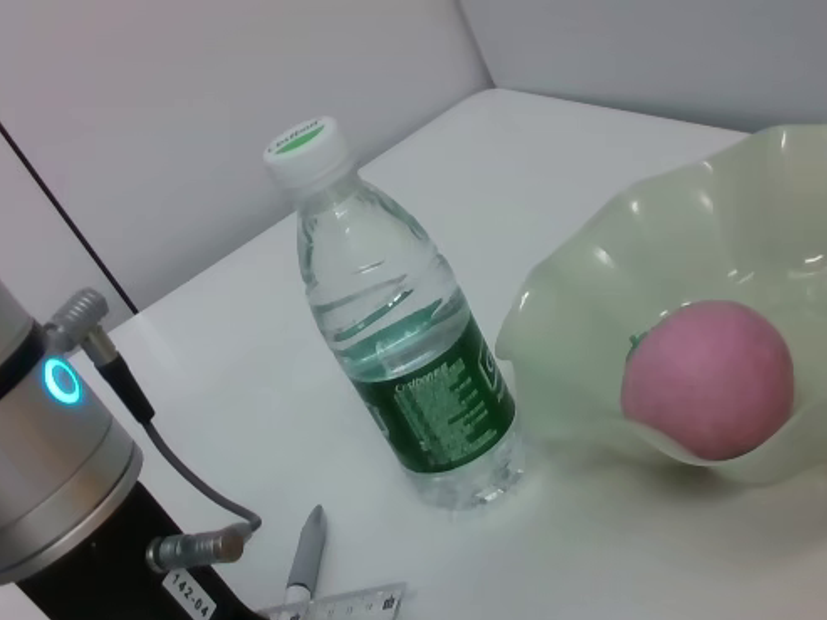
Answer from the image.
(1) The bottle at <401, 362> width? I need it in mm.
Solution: It's about 59 mm across.
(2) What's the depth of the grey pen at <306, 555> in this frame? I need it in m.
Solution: 0.464 m, roughly.
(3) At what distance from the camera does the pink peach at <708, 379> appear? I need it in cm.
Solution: Somewhere near 37.7 cm.
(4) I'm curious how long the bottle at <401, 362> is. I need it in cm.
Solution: Looks like 17.9 cm.
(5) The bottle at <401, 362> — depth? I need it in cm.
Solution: 40.7 cm.
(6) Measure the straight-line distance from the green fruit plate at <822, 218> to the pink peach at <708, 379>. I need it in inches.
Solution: roughly 5.4 in
